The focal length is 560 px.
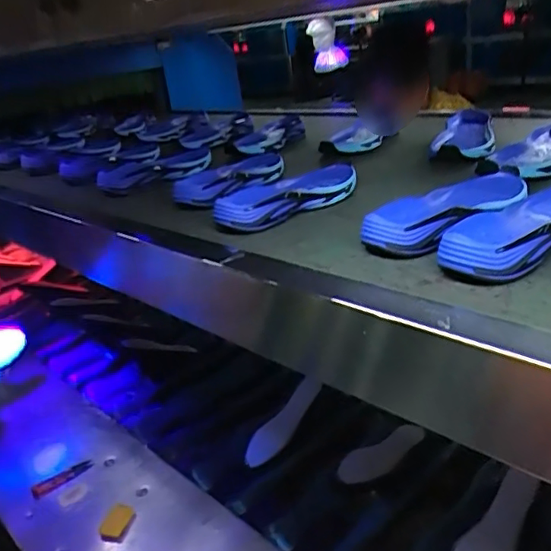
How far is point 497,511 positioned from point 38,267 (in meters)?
1.822

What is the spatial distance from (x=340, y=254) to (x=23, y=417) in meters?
0.842

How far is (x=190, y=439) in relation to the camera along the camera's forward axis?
114.8cm

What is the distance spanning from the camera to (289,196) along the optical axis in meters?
0.698

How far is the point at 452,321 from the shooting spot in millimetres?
413

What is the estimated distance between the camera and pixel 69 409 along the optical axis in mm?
1127

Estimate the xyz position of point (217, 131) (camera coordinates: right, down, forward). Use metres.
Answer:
(-0.131, -0.327, 1.281)

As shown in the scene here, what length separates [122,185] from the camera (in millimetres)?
961

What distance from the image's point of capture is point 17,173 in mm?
1213

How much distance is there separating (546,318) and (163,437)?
35.78 inches

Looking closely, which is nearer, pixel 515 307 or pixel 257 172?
pixel 515 307

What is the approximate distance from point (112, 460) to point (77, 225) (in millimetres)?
415

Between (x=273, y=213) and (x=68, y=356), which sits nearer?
(x=273, y=213)

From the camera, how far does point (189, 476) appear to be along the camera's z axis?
0.930 m

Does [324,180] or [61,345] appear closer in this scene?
[324,180]

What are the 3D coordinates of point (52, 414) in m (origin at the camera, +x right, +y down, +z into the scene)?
(-0.445, 0.278, 1.122)

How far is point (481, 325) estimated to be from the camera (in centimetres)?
40.5

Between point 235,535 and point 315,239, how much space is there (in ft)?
1.499

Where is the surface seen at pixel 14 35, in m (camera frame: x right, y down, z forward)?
(-0.285, -0.263, 0.619)

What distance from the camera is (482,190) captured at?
663mm

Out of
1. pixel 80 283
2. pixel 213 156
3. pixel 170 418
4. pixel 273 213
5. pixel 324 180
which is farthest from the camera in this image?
pixel 80 283

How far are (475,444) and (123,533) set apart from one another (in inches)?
22.20

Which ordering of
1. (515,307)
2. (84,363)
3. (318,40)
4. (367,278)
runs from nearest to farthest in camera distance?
(515,307) < (367,278) < (84,363) < (318,40)
